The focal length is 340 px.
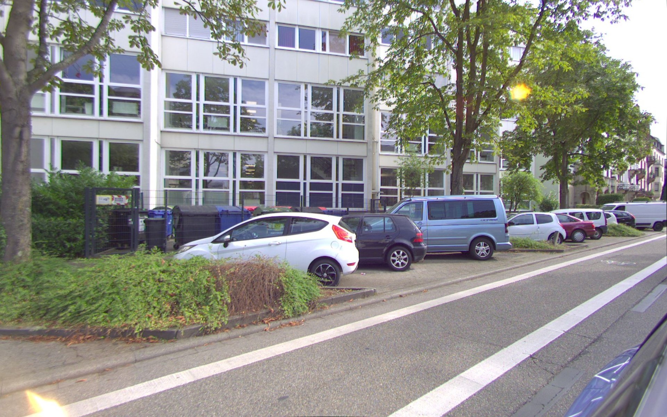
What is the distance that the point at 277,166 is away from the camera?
18.2 meters

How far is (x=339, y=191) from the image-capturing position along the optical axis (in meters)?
18.9

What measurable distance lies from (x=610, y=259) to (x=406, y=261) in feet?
22.9

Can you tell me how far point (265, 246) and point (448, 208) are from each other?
631 cm

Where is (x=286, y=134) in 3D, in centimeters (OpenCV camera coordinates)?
(-227, -357, 1830)

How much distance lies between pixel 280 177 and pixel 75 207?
44.4ft

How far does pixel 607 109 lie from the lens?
19638 millimetres

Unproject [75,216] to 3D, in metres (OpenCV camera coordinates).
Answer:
(-7.01, 0.33, 9.56)

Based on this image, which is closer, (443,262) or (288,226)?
(288,226)

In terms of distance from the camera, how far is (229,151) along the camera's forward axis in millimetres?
17621

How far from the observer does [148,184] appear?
1514cm

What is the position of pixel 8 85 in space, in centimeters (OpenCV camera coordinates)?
(-485, -173, 521)

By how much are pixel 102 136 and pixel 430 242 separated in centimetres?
1402

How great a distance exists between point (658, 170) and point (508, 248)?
274ft

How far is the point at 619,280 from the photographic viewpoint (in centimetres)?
736

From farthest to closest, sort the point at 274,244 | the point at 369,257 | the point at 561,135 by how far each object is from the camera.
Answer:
the point at 561,135, the point at 369,257, the point at 274,244

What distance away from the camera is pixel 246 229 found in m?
8.18

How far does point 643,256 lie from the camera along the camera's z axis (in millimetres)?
11353

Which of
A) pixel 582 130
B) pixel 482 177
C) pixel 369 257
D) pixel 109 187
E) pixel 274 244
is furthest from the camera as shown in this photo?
pixel 482 177

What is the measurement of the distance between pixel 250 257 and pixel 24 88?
14.4ft

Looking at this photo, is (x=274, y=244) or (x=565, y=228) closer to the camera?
(x=274, y=244)

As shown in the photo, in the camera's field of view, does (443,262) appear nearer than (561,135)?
Yes

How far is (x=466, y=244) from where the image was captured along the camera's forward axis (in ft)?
34.7
